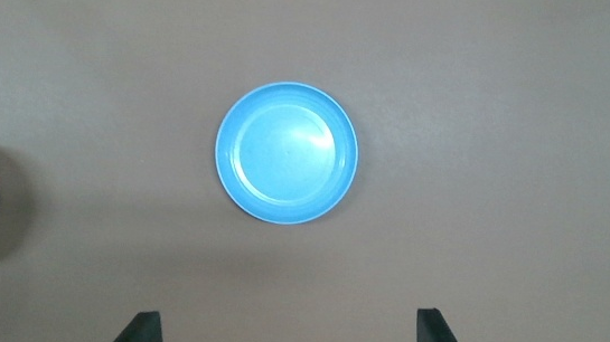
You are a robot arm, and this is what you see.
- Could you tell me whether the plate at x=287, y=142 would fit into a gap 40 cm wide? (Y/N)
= Y.
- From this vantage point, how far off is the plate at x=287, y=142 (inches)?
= 24
